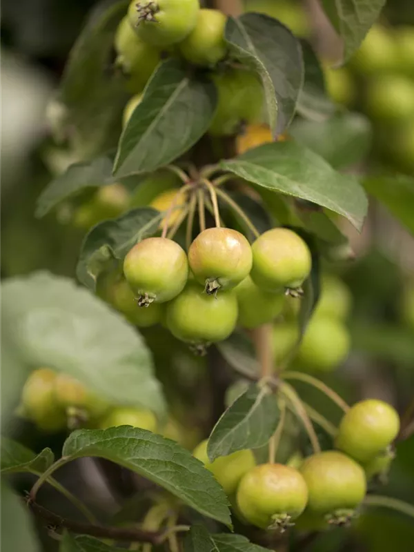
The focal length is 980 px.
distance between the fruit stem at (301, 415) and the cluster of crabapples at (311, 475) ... 2.5 centimetres.
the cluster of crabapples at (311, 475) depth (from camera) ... 31.3 centimetres.
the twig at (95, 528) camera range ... 30.6 centimetres.
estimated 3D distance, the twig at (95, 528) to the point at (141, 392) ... 4.6 centimetres.
